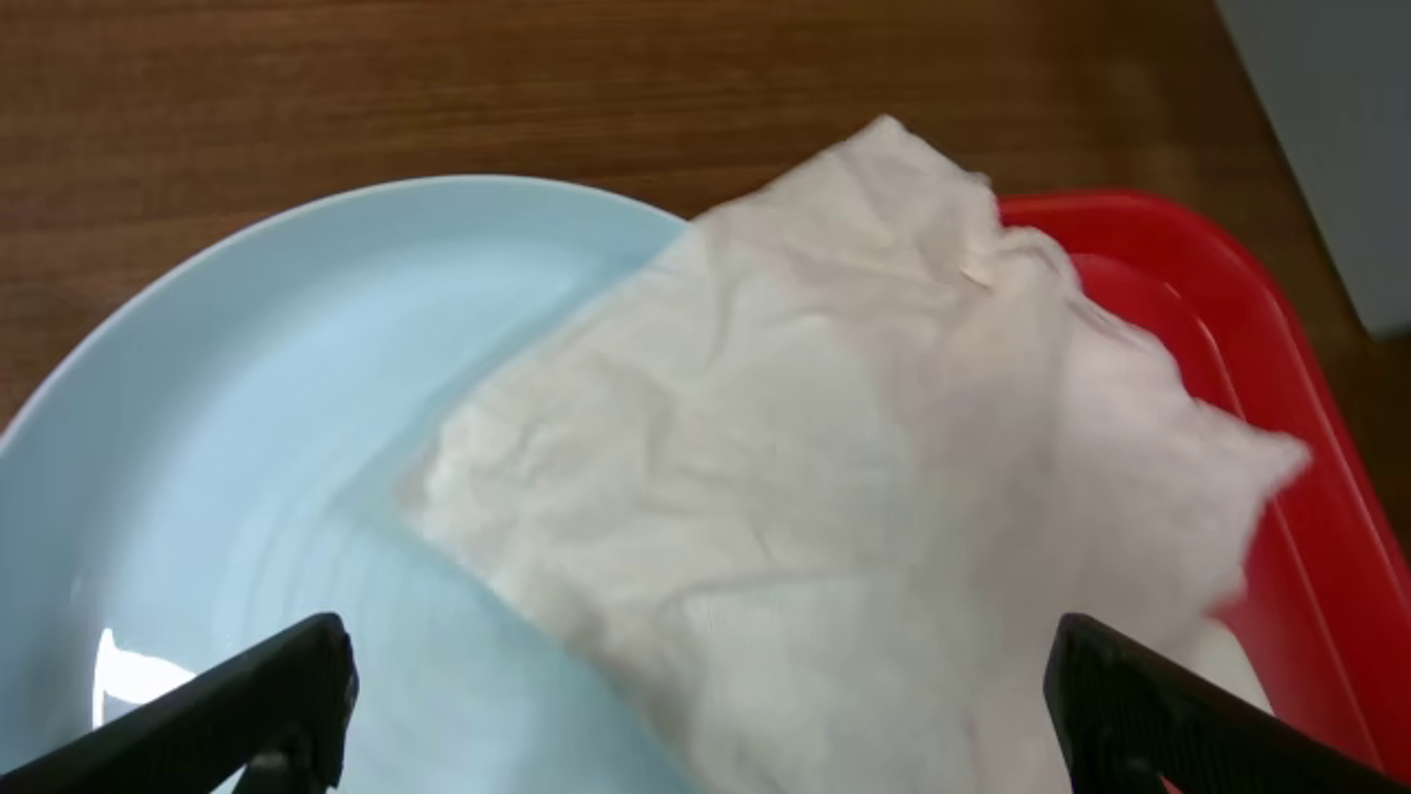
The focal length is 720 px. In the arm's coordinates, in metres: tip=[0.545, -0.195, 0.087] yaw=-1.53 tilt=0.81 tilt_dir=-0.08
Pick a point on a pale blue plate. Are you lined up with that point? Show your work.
Pale blue plate: at (243, 486)
Where the gripper would land if lowered vertically: (669, 653)
Offset right in the image ≈ -0.090 m
Offset up in the image ≈ 0.032 m
Image right, in the arm's axes = (cos(yaw), sin(yaw)) = (cos(-1.53), sin(-1.53)) = (0.041, -0.999)
Image up, in the arm's axes = (-sin(yaw), cos(yaw)) = (0.999, 0.041)
Move = offset right × image right + offset up × image up = -0.090 × (0.041, -0.999) + 0.032 × (0.999, 0.041) = (0.028, 0.091) m
Target = tip + move = (0.545, -0.195) + (0.028, 0.091) = (0.573, -0.104) m
Distance to move = √(0.028² + 0.091²) = 0.095 m
Lined up (within 0.02 m)? 0.095 ≥ 0.02, so no
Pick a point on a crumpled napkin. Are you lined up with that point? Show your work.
Crumpled napkin: at (885, 486)
Where the gripper would land if lowered vertically: (669, 653)
Offset right in the image ≈ 0.046 m
Offset up in the image ≈ 0.035 m
Image right, in the arm's axes = (cos(yaw), sin(yaw)) = (cos(-1.53), sin(-1.53)) = (0.041, -0.999)
Image up, in the arm's axes = (-sin(yaw), cos(yaw)) = (0.999, 0.041)
Move = offset right × image right + offset up × image up = 0.046 × (0.041, -0.999) + 0.035 × (0.999, 0.041) = (0.037, -0.045) m
Target = tip + move = (0.545, -0.195) + (0.037, -0.045) = (0.582, -0.240) m
Distance to move = √(0.037² + (-0.045)²) = 0.058 m
Lined up (within 0.02 m)? 0.058 ≥ 0.02, so no
